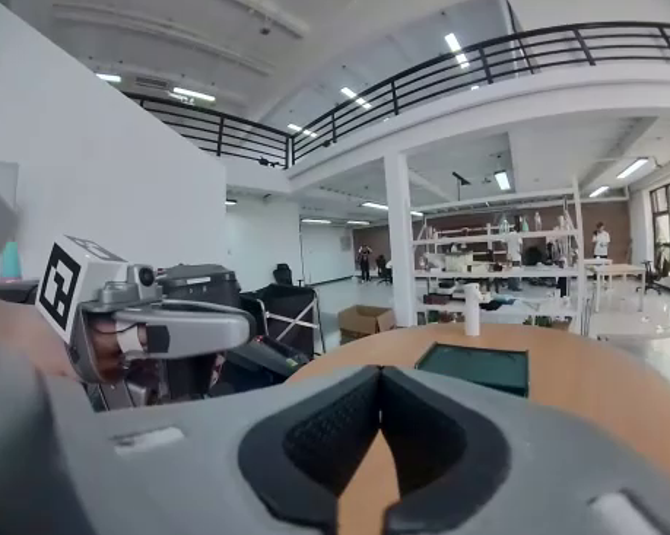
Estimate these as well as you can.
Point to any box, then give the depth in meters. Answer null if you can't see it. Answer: (x=475, y=366), 0.4 meters
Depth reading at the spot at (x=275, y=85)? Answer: 4.4 meters
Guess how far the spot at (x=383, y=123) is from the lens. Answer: 2.5 meters
